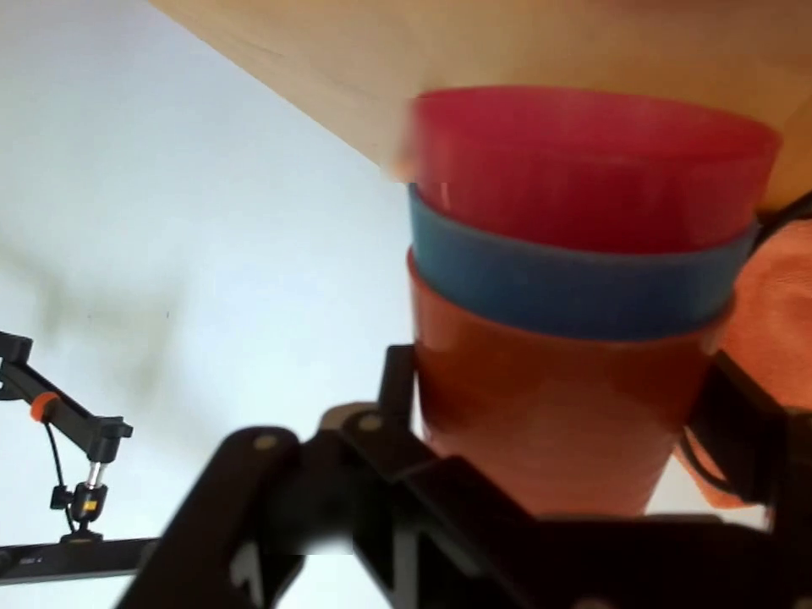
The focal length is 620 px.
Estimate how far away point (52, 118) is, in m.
0.782
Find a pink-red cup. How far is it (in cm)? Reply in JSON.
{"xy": [592, 169], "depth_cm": 10.0}
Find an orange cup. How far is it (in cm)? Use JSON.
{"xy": [559, 414], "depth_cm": 12.5}
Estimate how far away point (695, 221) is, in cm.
10.5
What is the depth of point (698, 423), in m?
0.151
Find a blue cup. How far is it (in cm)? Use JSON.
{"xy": [577, 288], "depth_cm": 11.0}
